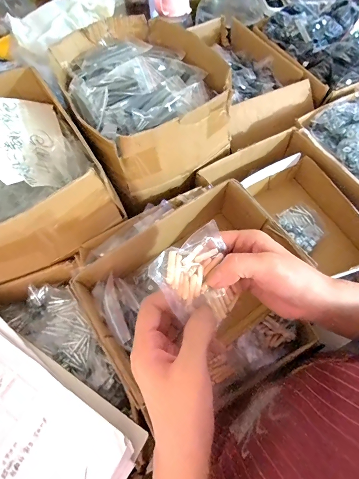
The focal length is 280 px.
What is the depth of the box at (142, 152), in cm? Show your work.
Edges: (87, 27), (182, 187)
Actual span: about 37.4 cm
Apparent span = sqrt((182 - 87)^2 + (187 - 27)^2) = 186 px
Depth = focal length * actual span / apparent span = 280 * 37.4 / 186 = 56.3 cm
